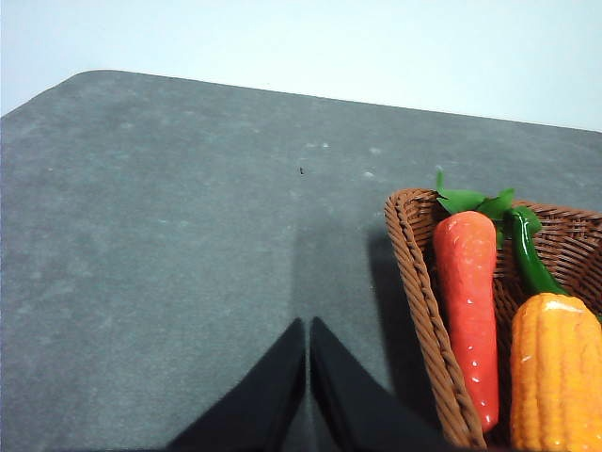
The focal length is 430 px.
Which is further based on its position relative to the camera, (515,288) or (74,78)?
(74,78)

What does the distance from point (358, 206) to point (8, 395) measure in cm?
31.1

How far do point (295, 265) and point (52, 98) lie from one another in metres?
0.442

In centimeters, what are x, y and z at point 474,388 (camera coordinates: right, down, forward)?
(8.3, 8.4, 22.2)

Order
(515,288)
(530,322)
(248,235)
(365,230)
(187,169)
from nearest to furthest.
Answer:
(530,322), (515,288), (248,235), (365,230), (187,169)

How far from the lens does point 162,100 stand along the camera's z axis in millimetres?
611

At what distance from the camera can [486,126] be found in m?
0.710

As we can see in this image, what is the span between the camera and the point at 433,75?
703 millimetres

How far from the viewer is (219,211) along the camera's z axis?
389mm

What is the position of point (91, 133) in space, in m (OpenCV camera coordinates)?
(-0.251, -0.104, 0.487)

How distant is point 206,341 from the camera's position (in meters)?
0.265

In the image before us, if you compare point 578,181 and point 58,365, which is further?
point 578,181

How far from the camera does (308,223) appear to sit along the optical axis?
0.392m

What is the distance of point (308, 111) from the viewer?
659 mm

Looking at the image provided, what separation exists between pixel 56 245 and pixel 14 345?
0.096 metres

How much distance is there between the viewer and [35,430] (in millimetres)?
205

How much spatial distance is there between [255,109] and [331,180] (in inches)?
8.93
